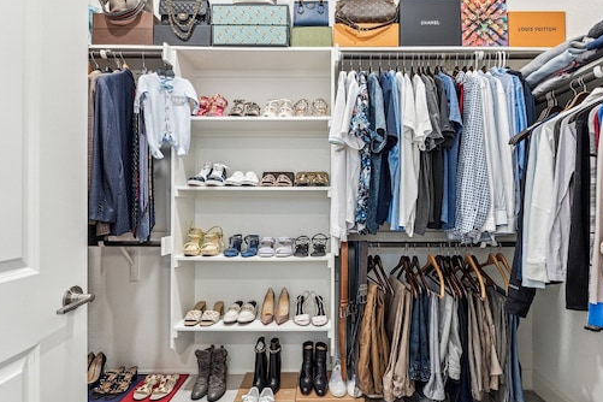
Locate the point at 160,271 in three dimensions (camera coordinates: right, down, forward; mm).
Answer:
(-866, 439, 2281)

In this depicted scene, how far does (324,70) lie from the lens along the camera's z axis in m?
2.23

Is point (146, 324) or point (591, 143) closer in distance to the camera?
point (591, 143)

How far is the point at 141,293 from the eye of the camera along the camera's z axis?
229 cm

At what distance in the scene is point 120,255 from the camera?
7.56 ft

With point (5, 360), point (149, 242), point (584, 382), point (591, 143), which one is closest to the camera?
point (5, 360)

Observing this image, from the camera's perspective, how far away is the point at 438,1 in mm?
1871

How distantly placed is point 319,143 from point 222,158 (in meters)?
0.62

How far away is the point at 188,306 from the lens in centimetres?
216

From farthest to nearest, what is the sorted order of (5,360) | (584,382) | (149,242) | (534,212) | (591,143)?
(149,242)
(584,382)
(534,212)
(591,143)
(5,360)

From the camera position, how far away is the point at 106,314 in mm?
2292

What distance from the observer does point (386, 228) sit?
208 cm

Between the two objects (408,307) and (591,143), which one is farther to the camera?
(408,307)

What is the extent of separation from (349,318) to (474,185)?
94cm

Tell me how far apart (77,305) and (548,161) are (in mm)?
1536

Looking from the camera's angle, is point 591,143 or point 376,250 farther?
point 376,250

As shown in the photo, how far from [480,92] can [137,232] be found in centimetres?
182

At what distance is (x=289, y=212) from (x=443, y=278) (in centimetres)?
99

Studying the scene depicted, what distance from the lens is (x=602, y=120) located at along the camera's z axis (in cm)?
102

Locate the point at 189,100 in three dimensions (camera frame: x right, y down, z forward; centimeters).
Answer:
(-59, -54, 197)

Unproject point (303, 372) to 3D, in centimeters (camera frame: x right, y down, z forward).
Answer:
(2, 95, 196)

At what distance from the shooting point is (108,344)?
7.50 feet

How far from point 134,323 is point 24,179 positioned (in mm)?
1769
